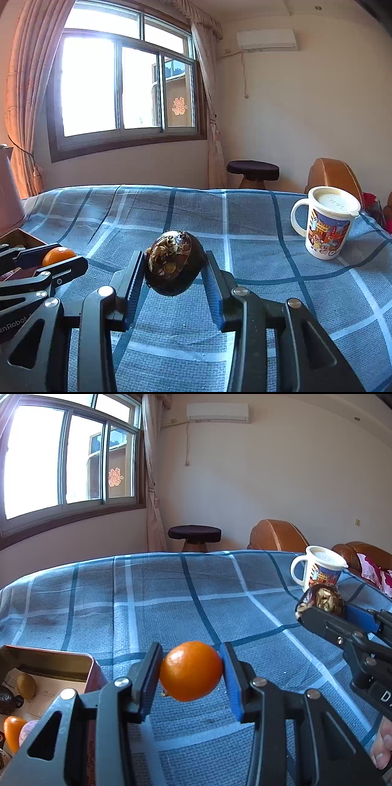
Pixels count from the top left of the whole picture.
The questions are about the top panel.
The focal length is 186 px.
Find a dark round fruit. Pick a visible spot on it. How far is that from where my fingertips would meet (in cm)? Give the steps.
Where the fingertips would meet: pixel (172, 258), depth ≈ 12.9 cm
Dark round fruit: pixel (173, 262), depth ≈ 10.1 cm
Forward = object depth - fingertip depth = 10.1 - 12.9 = -2.8 cm
Right of the fingertips ≈ 0.0 cm
Down from the fingertips ≈ -0.6 cm
Distance = √(forward² + right² + down²) = √((-2.8)² + 0.0² + (-0.6)²) = 2.9 cm
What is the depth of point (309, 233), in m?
0.240
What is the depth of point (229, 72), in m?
1.933
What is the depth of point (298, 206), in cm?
26.3
